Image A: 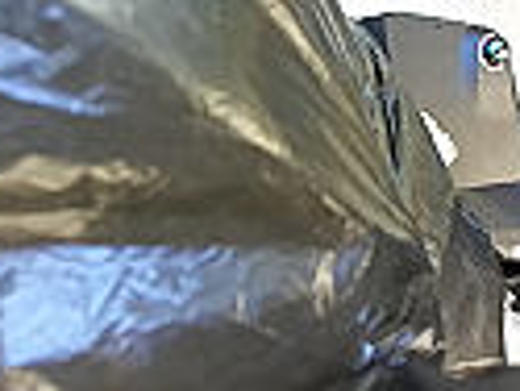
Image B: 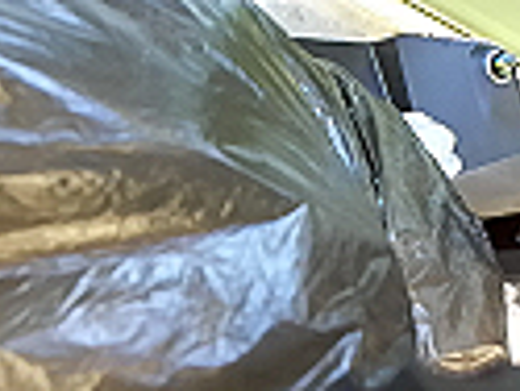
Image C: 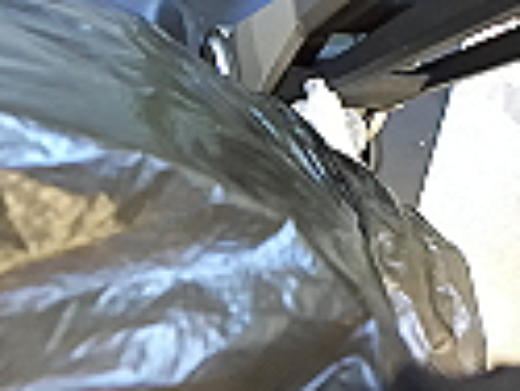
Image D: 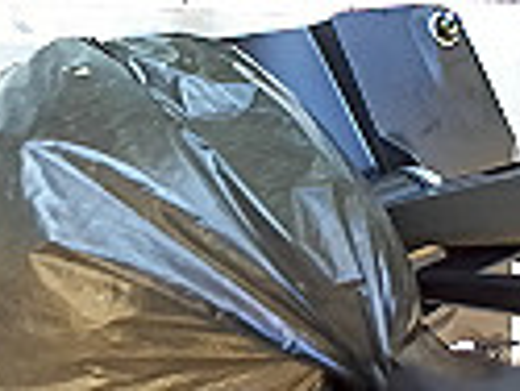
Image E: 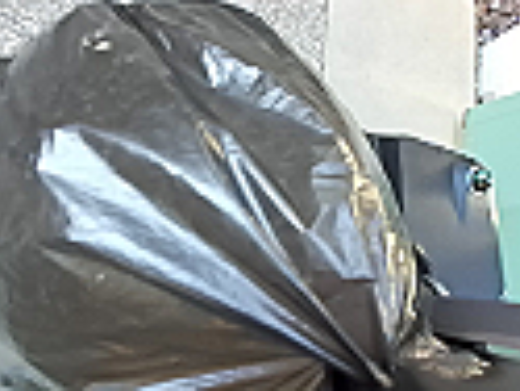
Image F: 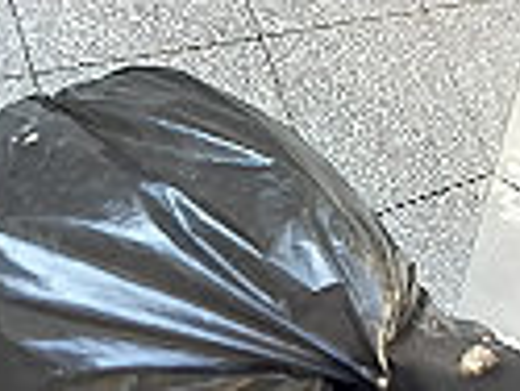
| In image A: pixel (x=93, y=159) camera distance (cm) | 11.4 |
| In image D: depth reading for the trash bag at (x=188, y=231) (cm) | 13.6 |
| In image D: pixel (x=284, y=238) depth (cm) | 13.3 |
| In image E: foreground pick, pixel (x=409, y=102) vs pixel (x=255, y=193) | pixel (x=255, y=193) |
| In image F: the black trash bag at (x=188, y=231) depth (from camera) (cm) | 13.5 |
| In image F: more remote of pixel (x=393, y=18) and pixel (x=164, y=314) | pixel (x=393, y=18) |
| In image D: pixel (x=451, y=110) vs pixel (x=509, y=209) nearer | pixel (x=509, y=209) |
